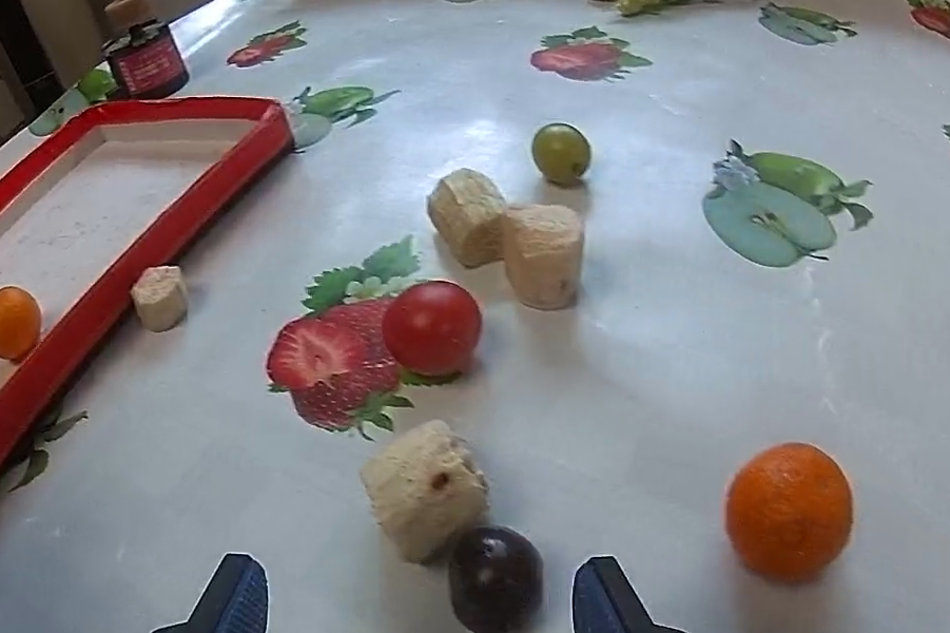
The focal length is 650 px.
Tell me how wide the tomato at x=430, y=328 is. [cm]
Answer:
3.2 cm
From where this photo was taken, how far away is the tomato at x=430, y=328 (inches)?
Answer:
8.1 in
